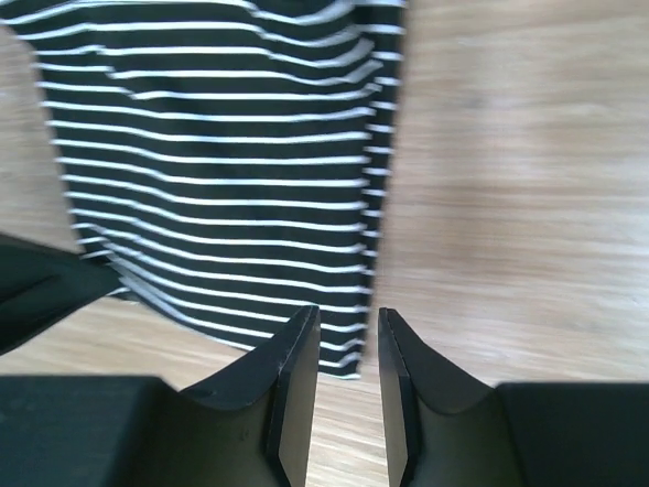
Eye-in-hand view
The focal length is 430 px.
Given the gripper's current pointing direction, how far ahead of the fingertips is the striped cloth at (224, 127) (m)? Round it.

0.10 metres

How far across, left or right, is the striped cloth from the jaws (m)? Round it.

0.06 metres to the left

